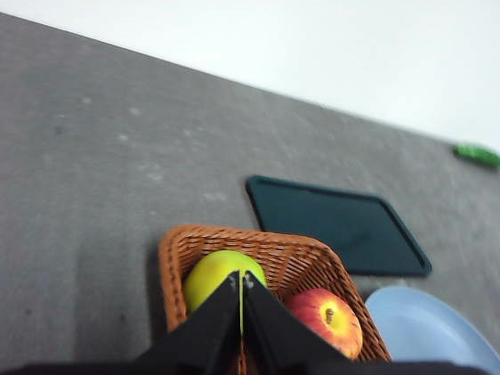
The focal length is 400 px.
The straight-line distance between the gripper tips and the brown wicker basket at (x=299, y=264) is 31 centimetres.
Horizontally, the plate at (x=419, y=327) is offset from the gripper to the right.
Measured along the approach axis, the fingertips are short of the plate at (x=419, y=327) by 30 centimetres.
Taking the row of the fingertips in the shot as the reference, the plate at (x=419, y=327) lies below it.
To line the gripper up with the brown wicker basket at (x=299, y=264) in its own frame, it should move 6 centimetres to the right and 14 centimetres down.
